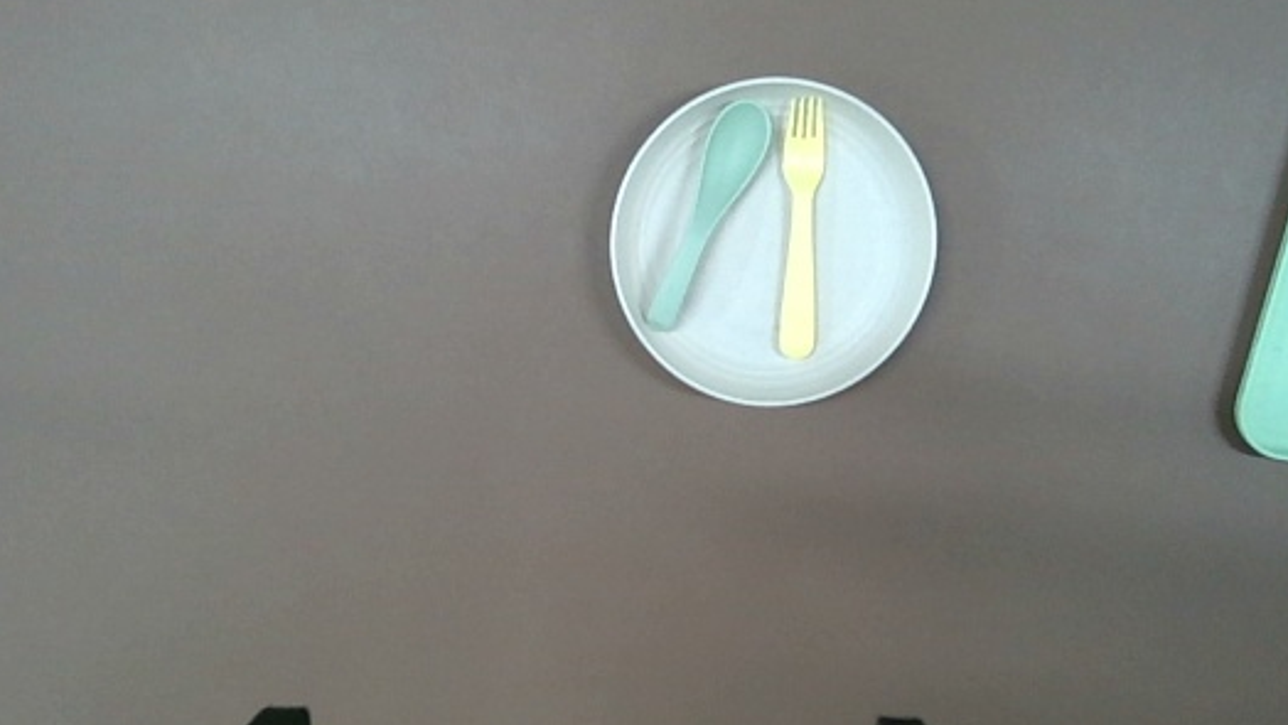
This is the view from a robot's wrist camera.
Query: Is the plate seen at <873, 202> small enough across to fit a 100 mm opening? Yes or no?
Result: No
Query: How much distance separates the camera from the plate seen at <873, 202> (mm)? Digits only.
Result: 598
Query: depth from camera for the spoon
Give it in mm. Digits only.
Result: 580
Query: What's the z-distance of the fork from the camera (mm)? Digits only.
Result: 583
